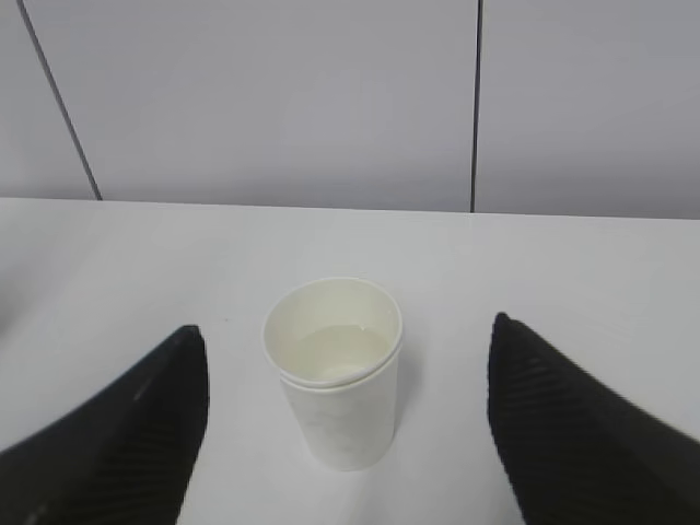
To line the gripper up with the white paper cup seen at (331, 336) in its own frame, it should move 0.6 centimetres left and 10.4 centimetres down.
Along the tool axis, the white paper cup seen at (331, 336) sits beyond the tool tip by 16.0 centimetres.
